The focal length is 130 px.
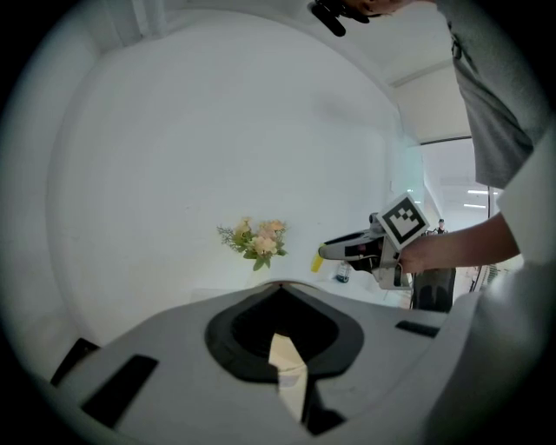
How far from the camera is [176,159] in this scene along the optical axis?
36.9 cm

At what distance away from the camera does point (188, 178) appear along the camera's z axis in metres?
0.394

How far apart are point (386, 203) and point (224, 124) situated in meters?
1.123

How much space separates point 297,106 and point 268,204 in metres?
0.495

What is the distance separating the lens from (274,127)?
1.569 ft

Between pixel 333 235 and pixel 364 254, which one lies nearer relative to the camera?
pixel 364 254

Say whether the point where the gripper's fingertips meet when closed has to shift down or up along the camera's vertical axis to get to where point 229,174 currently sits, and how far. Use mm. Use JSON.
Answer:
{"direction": "up", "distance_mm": 224}

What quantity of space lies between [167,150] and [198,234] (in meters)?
0.327

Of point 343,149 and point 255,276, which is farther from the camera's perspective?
point 343,149

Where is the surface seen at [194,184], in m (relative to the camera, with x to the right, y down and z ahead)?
(-0.294, -0.128, 0.404)

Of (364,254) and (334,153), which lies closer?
(364,254)

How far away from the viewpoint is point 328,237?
0.641 m

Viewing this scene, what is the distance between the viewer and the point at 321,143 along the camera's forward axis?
1.854 feet

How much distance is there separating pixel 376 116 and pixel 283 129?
88.7 cm

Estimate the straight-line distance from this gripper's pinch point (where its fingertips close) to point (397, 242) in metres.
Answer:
0.171

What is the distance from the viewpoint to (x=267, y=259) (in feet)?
1.137

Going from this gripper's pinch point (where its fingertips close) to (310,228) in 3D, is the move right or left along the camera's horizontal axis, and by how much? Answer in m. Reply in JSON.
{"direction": "right", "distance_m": 0.140}

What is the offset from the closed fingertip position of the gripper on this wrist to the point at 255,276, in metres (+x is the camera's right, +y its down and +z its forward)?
(-0.104, 0.183, 0.418)

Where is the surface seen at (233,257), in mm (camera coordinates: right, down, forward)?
(-175, 142, 484)

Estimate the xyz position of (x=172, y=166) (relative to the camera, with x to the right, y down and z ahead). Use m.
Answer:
(-0.371, -0.193, 0.367)

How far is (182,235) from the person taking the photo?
40.6 cm

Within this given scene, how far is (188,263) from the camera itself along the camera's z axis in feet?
1.383

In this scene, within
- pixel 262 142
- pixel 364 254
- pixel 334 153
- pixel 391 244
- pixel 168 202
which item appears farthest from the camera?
pixel 334 153

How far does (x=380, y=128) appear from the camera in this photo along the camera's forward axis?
2.423 ft

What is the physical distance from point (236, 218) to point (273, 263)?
24.6cm

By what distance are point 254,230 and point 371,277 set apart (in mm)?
1007

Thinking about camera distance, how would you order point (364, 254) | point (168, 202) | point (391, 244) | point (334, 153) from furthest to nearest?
point (334, 153) > point (168, 202) > point (364, 254) > point (391, 244)
